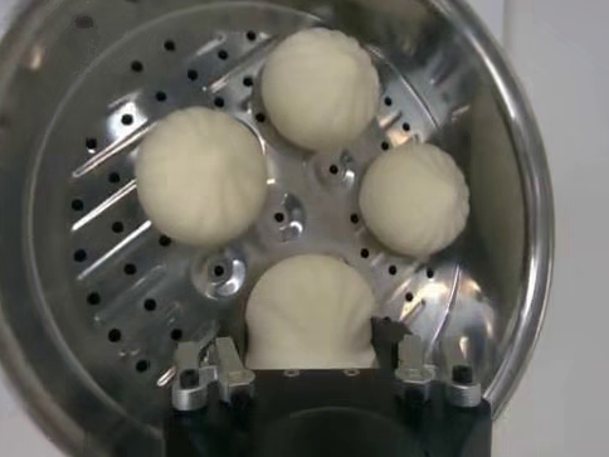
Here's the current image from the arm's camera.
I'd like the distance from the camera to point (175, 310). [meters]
The camera is 0.240 m from point (175, 310).
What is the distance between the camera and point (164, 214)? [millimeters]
Around 213 mm.
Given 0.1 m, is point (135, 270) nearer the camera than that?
Nope.
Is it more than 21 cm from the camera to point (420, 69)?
Yep.
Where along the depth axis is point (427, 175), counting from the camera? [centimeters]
Depth: 25.9 cm.
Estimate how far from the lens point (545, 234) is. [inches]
Its depth is about 9.5 in.
